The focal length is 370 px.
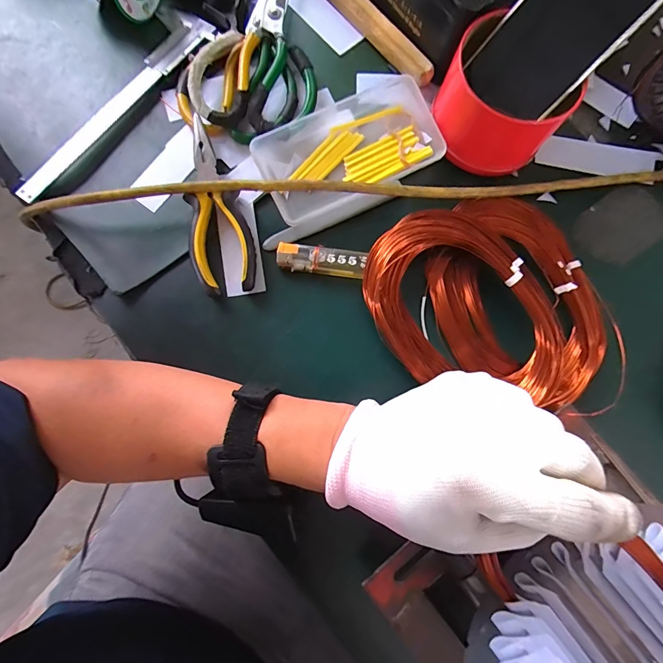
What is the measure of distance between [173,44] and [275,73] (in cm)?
11.0

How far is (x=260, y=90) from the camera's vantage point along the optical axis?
324mm

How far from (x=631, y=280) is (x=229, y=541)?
478 millimetres

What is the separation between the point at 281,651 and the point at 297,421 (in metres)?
0.314

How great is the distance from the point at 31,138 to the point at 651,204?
0.579m

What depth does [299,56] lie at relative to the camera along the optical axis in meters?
0.338

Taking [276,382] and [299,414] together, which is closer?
[299,414]

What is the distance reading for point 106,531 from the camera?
43.1cm

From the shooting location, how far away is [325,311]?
1.036 feet

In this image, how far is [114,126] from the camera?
0.341m

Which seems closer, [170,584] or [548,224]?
[548,224]

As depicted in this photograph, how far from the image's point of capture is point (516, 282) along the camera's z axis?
11.17 inches

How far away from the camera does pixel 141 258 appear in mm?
324

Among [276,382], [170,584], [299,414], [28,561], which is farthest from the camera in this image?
[28,561]

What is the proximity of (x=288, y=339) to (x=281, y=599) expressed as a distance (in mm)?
301

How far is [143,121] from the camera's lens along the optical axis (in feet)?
1.131

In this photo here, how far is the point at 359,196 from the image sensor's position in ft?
1.056

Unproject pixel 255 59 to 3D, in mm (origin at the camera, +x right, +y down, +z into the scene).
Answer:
(-70, -251, 342)

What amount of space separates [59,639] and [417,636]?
0.219 metres

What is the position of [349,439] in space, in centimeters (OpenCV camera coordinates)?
(1.1, 6.3, 21.7)

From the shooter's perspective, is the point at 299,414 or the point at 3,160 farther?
the point at 3,160

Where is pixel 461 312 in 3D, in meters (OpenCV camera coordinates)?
(0.111, -0.016, 0.319)

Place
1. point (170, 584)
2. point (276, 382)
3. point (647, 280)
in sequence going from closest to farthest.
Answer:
point (276, 382)
point (647, 280)
point (170, 584)
